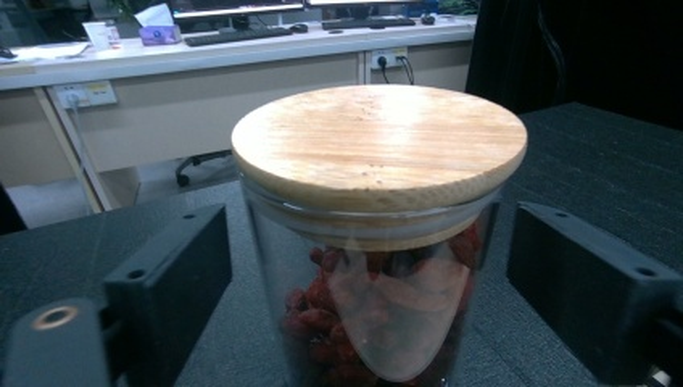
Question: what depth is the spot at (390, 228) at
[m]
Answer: about 0.09 metres

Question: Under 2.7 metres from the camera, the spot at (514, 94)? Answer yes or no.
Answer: yes

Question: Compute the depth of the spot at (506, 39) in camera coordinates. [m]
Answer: about 1.28 metres

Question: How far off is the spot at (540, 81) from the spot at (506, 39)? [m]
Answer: about 0.21 metres

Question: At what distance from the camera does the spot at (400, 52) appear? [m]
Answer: about 1.51 metres

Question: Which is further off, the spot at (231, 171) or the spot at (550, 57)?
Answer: the spot at (231, 171)

